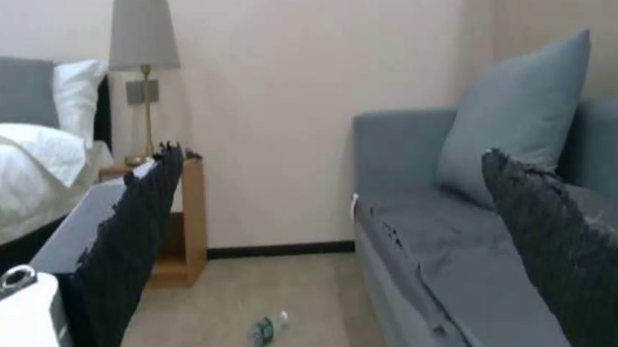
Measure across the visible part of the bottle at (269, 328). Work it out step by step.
Actual size ≈ 15.9 cm
Endpoints: (251, 340), (287, 317)
Size in pixels = √((287 - 251)² + (340 - 317)²) = 43 px
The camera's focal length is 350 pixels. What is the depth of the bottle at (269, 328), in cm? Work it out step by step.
Distance from the camera = focal length × actual size / size in pixels = 350 × 15.9 / 43 = 129.4 cm
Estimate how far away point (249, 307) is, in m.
1.450
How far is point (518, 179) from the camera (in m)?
0.101
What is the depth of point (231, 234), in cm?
194.3
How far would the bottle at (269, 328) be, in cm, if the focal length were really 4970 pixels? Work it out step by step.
Distance from the camera = focal length × actual size / size in pixels = 4970 × 15.9 / 43 = 1837.7 cm
